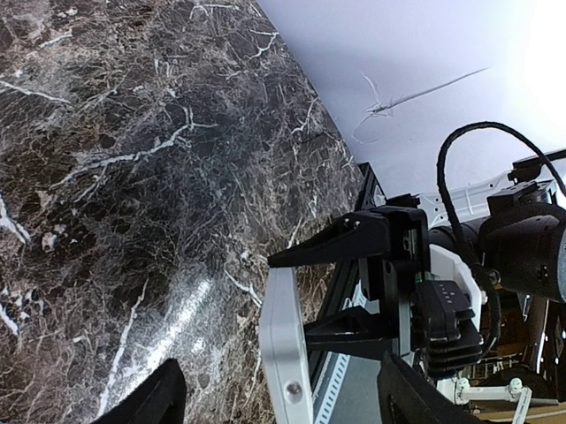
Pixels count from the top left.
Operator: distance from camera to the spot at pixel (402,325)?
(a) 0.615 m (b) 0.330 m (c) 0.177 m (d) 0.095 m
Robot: c
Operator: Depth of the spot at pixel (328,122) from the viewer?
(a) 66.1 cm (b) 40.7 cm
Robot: a
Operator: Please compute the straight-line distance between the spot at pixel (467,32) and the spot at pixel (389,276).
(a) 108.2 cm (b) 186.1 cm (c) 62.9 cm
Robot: c
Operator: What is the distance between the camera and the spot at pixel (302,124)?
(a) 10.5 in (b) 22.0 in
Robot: b
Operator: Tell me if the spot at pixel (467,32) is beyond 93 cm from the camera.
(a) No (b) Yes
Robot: a
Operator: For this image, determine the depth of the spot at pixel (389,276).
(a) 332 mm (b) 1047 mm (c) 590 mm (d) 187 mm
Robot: d
